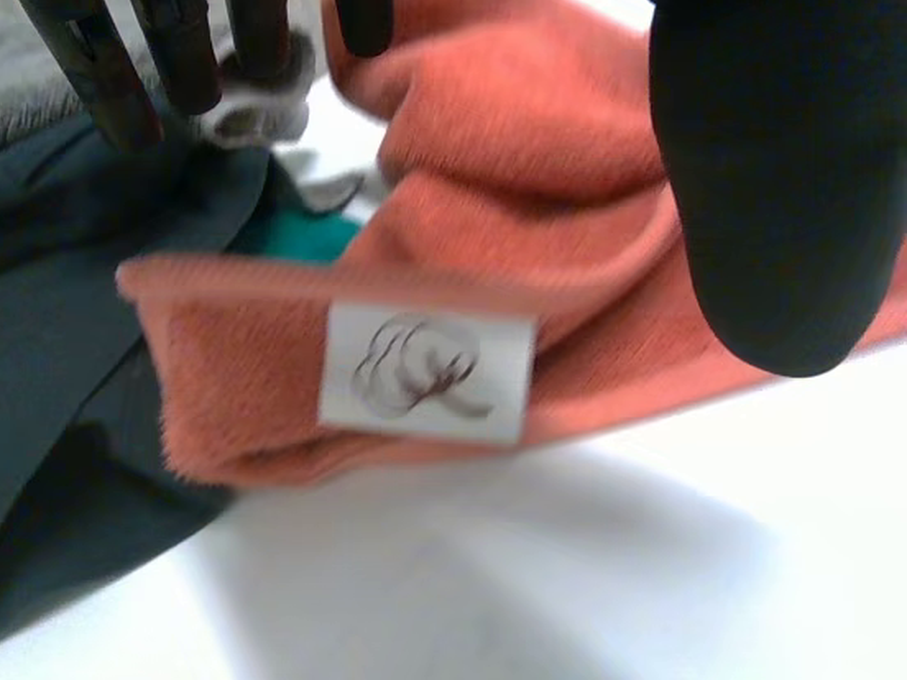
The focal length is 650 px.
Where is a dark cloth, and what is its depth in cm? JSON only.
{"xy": [13, 483], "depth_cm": 18.5}
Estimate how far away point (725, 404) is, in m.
0.153
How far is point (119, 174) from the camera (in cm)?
22.5
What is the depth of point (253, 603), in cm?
16.7
